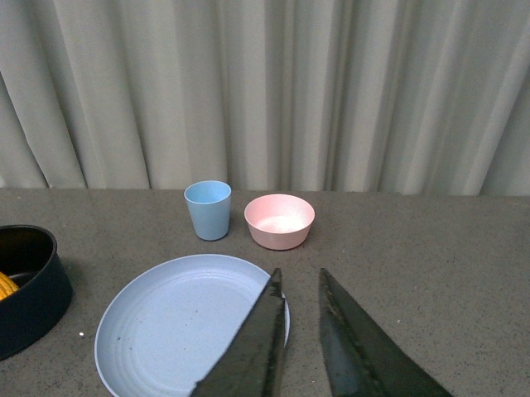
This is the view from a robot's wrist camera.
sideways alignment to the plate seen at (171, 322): left: 12.8 cm
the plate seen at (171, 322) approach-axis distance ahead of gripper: 20.8 cm
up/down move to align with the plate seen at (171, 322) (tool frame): down: 27.2 cm
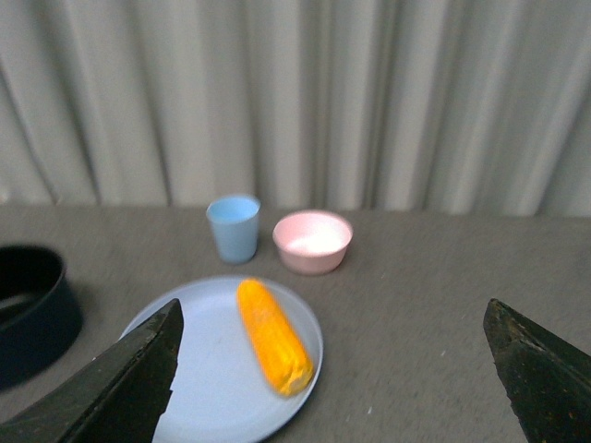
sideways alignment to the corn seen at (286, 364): left: 1.8 cm
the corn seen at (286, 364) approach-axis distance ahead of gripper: 16.6 cm
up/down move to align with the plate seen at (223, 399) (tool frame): down: 27.0 cm
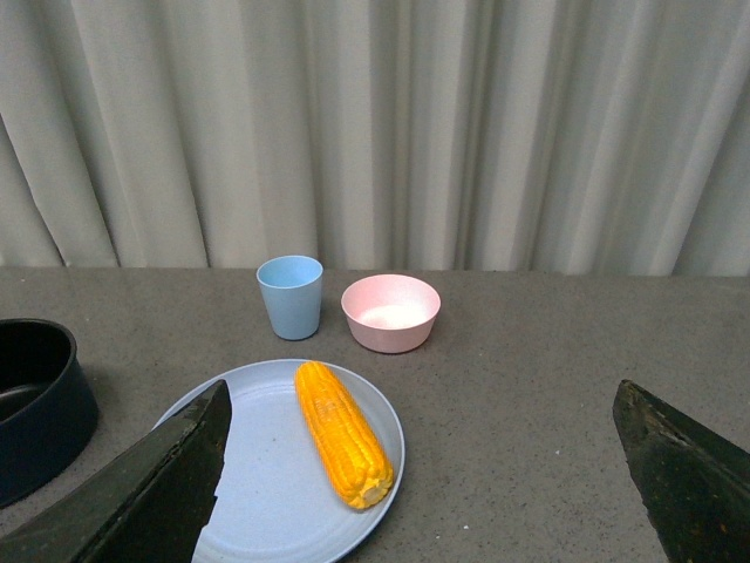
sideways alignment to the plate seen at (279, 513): left: 8.6 cm
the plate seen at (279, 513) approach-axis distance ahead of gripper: 15.5 cm
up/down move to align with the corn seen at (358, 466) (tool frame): down: 22.6 cm
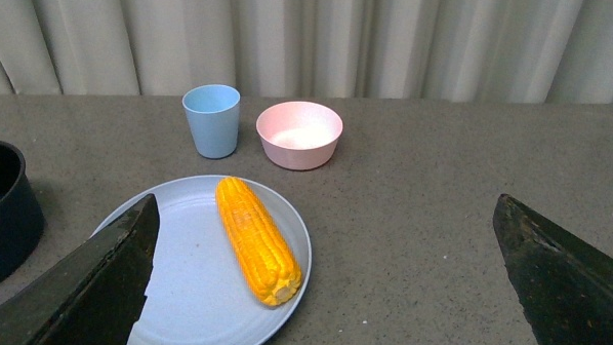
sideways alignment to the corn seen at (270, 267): left: 2.2 cm
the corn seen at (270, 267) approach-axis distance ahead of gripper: 16.5 cm
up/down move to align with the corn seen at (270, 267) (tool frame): down: 22.6 cm
